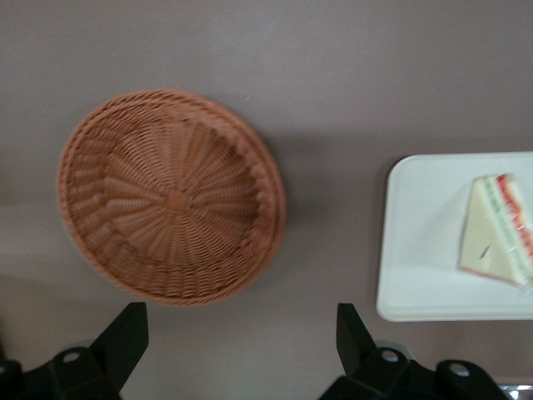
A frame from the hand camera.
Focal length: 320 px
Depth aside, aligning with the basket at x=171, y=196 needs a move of 12.3 cm left and 1.5 cm up.
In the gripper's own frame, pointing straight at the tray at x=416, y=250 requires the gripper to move down.
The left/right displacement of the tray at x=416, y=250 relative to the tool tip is 23.5 cm right.
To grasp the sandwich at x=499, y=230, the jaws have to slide right.
